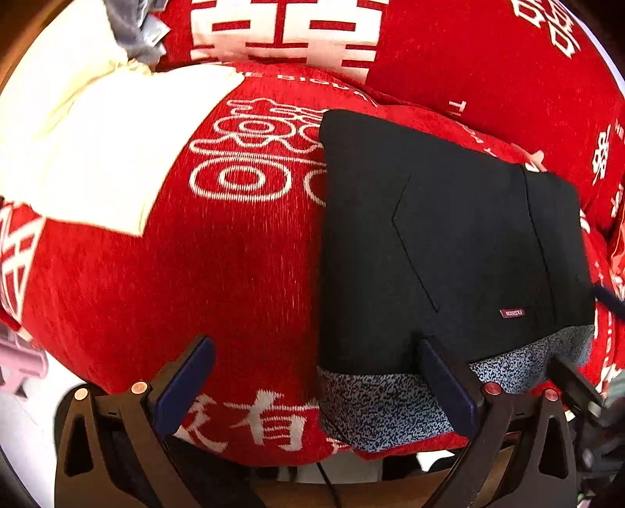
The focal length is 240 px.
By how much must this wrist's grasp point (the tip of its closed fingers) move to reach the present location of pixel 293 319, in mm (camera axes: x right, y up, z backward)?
(-12, 2, -14)

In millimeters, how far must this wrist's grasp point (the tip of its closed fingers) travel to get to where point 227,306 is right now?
54

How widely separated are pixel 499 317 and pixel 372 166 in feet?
0.389

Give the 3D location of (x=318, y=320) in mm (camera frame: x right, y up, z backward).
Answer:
(3, -34, -148)

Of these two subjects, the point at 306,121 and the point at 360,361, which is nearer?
the point at 360,361

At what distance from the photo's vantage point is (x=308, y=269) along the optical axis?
155mm

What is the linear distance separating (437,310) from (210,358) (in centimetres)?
11.5

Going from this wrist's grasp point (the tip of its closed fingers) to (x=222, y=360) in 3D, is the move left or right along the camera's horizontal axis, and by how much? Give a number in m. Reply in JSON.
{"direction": "left", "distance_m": 0.056}

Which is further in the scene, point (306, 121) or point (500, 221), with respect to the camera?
point (306, 121)

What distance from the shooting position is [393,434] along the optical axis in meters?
0.090

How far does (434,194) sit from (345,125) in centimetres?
7.4

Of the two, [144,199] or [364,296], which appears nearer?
[364,296]

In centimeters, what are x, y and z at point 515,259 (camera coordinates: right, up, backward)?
(13.7, 0.4, -12.2)

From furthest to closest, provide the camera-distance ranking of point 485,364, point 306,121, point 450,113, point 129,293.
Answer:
point 450,113, point 306,121, point 129,293, point 485,364

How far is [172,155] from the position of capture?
6.42 inches

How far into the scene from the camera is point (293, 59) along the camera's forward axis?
32.5 centimetres

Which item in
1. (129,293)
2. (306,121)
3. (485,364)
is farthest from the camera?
(306,121)

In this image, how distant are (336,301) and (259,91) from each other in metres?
0.287

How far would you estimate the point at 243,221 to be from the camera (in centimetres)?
15.5

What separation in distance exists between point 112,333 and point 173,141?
0.547ft

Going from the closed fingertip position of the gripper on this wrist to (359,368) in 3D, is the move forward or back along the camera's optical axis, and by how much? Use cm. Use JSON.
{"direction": "back", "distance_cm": 3.0}

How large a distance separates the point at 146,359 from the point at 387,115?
46.0cm

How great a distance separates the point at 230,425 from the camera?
13.1 cm

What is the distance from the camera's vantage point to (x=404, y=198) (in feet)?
0.417

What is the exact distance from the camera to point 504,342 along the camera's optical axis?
101 mm

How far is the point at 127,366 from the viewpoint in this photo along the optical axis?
0.370ft

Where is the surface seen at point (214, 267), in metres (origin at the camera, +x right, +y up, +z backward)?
(-0.063, -0.001, -0.142)
